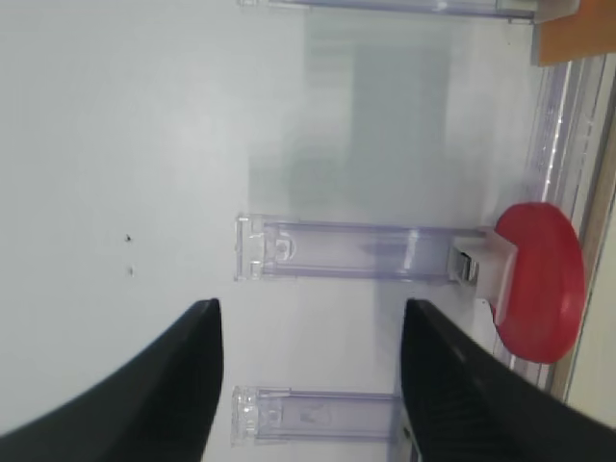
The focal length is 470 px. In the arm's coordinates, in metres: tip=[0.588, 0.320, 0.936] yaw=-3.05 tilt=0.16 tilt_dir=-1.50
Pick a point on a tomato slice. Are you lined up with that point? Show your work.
Tomato slice: at (539, 283)
Spot straight below the gripper: (307, 200)
Error right in the image ≈ 0.106 m
Error up in the image ≈ -0.027 m
Image right, in the arm's axes = (cos(yaw), sin(yaw)) = (cos(-3.05), sin(-3.05)) = (-0.996, -0.091)
Image up, in the arm's axes = (-sin(yaw), cos(yaw)) = (0.091, -0.996)
Move = error right × image right + error up × image up = 0.106 × (-0.996, -0.091) + (-0.027) × (0.091, -0.996) = (-0.108, 0.017) m
New position = tip + move = (0.588, 0.320) + (-0.108, 0.017) = (0.480, 0.337) m
Distance to move = √((-0.108)² + 0.017²) = 0.109 m
Lined up (within 0.02 m)? 0.109 ≥ 0.02, so no
